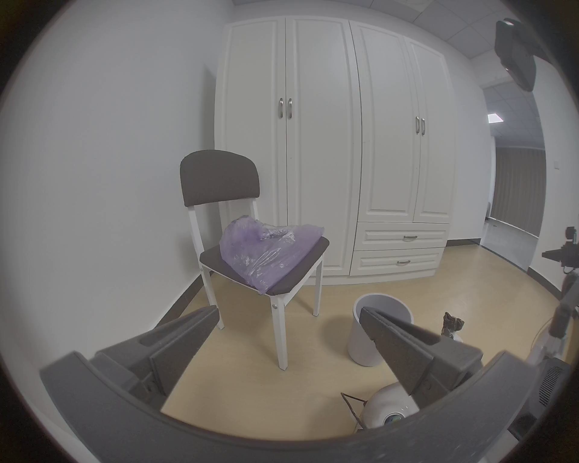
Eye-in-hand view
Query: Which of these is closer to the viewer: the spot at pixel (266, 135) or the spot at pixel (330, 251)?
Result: The spot at pixel (266, 135).
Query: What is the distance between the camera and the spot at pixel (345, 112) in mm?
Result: About 663 millimeters.
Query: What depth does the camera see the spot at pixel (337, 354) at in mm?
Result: About 542 millimeters.
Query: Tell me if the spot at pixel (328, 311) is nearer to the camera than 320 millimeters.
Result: Nope.
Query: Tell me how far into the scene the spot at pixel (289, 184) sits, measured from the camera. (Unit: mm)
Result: About 804 millimeters.
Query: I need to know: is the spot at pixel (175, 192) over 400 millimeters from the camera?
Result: Yep.
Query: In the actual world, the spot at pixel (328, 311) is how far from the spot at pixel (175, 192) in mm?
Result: About 1078 millimeters.
